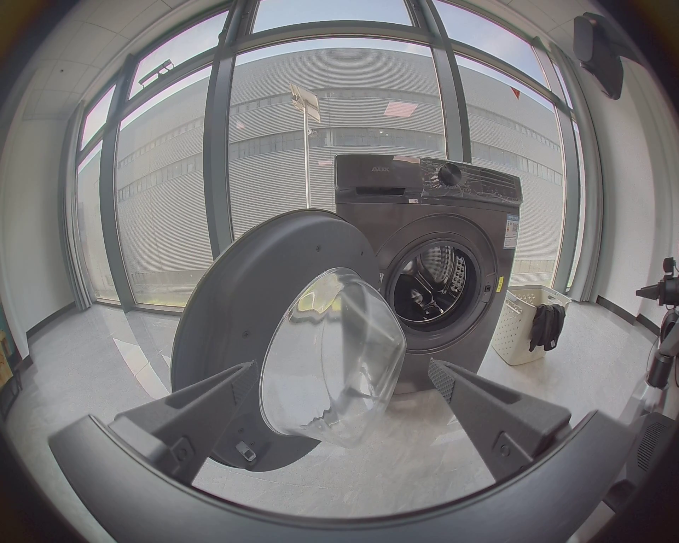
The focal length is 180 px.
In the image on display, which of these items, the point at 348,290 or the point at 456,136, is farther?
the point at 456,136

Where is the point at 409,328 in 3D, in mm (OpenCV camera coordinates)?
(223, 182, 551)

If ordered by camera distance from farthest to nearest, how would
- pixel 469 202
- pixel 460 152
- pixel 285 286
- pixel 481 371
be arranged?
pixel 460 152
pixel 481 371
pixel 469 202
pixel 285 286

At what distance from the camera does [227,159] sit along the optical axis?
97.3 cm

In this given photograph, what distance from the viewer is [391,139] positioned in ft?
3.08

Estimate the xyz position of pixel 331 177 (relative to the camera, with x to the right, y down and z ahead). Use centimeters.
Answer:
(-4.3, -55.3, 101.3)

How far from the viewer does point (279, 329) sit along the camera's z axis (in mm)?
193

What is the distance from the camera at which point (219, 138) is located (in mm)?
859

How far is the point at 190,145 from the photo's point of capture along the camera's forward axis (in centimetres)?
84.9

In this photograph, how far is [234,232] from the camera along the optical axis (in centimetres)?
111.8

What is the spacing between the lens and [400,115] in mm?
885

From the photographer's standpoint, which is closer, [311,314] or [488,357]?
[311,314]

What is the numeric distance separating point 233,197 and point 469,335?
1.44 metres

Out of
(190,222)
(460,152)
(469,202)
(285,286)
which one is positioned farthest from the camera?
(190,222)

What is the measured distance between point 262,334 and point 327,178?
3.416 feet

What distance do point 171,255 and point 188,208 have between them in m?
0.41

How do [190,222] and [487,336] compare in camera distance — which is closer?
[487,336]

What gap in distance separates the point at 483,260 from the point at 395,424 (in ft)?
2.10

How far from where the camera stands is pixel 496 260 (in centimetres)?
47.4

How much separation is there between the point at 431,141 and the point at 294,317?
129.7 centimetres

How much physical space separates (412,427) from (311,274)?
0.69m

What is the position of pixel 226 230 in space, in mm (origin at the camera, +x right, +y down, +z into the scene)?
(-724, -263, 1061)

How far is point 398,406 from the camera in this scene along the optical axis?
60.4 centimetres
